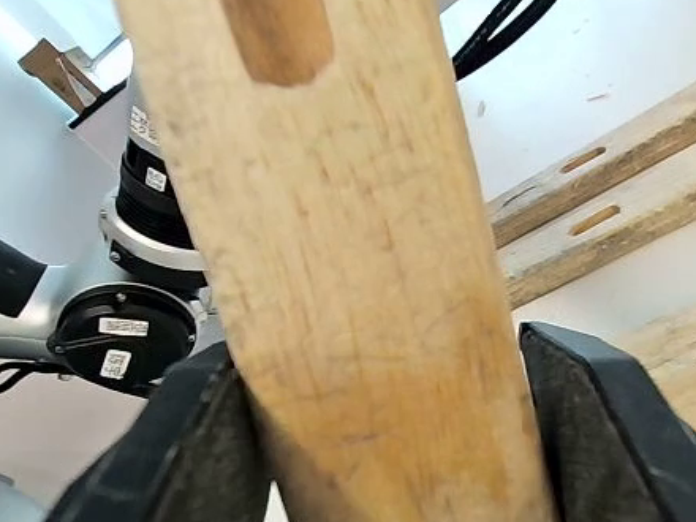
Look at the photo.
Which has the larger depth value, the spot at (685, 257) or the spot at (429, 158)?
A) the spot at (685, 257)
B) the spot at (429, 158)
A) the spot at (685, 257)
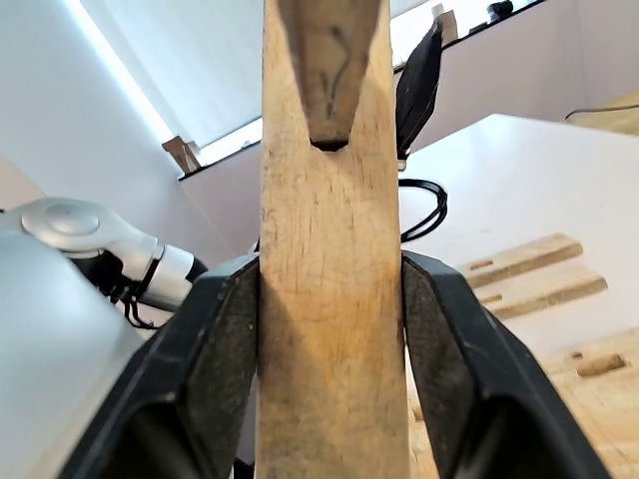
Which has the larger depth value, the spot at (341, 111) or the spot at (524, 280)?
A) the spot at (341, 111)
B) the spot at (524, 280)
B) the spot at (524, 280)
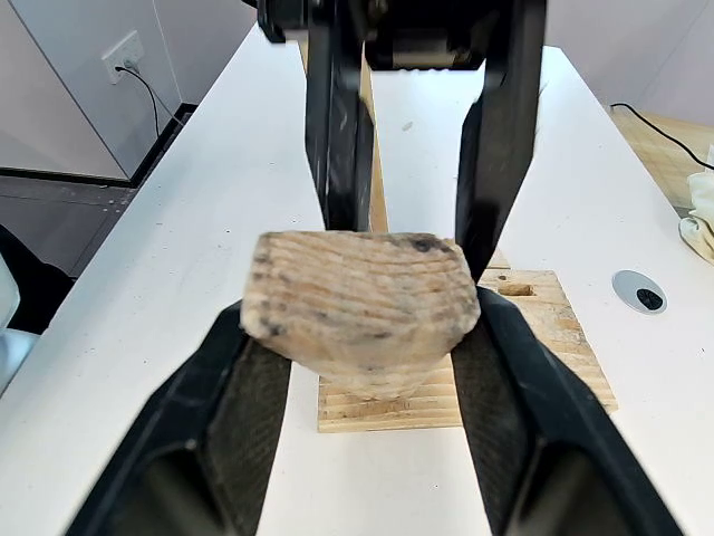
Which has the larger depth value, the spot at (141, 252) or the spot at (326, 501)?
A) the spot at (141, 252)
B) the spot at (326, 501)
A) the spot at (141, 252)
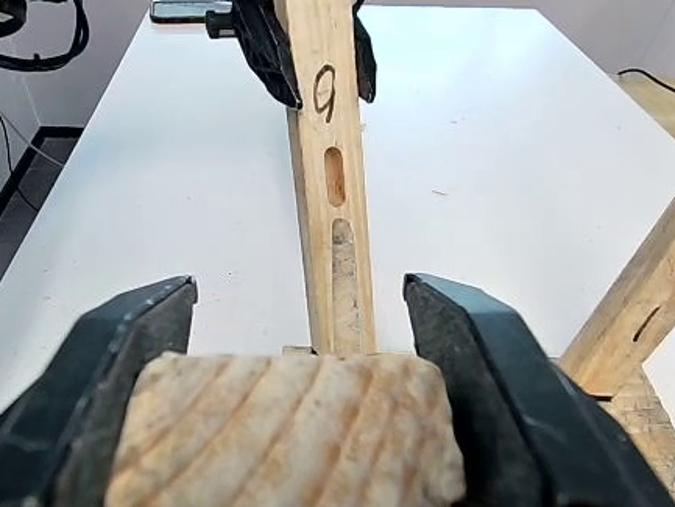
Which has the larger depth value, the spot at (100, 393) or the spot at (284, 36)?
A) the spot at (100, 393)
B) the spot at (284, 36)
B) the spot at (284, 36)
